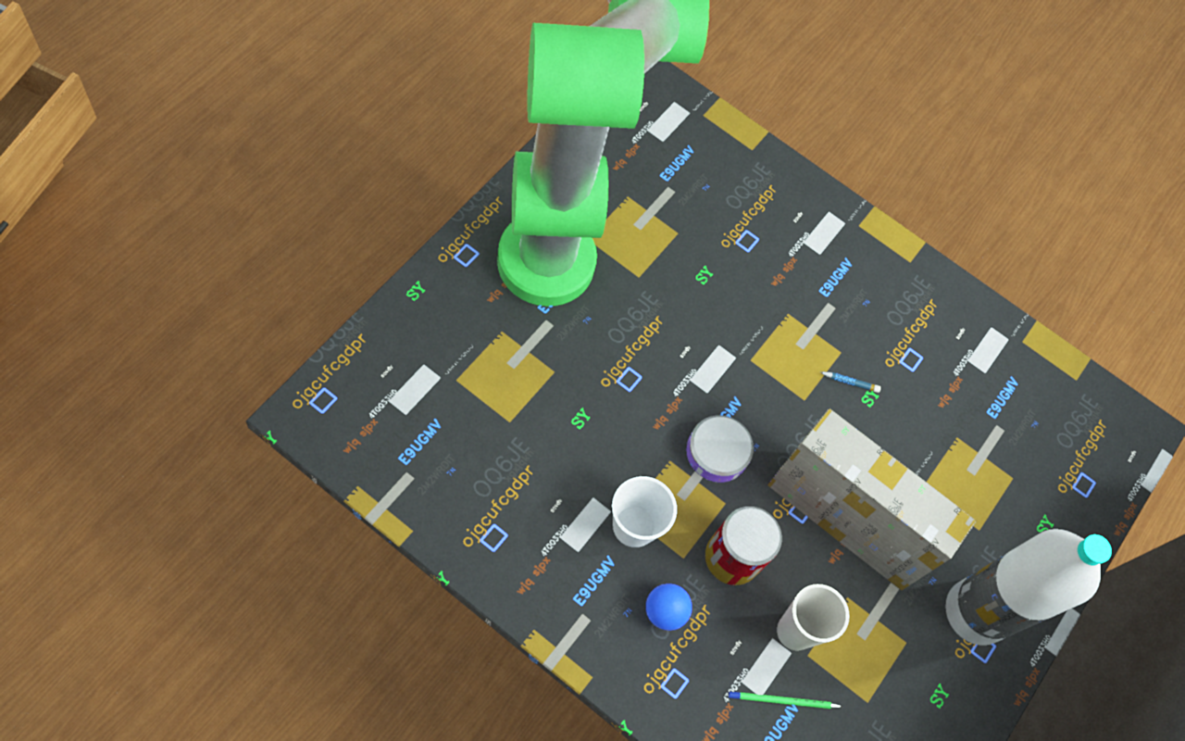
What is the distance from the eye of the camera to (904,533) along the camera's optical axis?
146.3cm

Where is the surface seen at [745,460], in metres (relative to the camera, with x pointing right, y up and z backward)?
(0.202, -0.119, -1.591)

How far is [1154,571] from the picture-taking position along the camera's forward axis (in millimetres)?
1946

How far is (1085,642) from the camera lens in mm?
2009

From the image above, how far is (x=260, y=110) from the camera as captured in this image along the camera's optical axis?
8.080 ft

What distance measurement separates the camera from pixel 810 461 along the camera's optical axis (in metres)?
1.49

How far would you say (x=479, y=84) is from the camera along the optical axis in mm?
2555

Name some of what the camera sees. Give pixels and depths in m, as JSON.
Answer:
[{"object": "pen", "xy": [853, 382], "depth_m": 1.688}, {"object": "cup", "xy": [642, 511], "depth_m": 1.578}]

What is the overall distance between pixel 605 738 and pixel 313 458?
80.9cm

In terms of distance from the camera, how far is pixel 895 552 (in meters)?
1.51

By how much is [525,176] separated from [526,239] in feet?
0.45

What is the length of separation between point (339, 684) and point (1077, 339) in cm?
160.7

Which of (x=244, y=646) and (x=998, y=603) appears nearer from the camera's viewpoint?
(x=998, y=603)

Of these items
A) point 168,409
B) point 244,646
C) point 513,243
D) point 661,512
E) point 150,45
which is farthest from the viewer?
point 150,45

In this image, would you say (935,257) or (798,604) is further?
(935,257)

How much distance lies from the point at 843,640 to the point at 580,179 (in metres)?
0.67

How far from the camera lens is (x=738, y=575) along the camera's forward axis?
151.0 cm

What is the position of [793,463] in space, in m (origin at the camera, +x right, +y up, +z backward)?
(0.254, -0.117, -1.522)
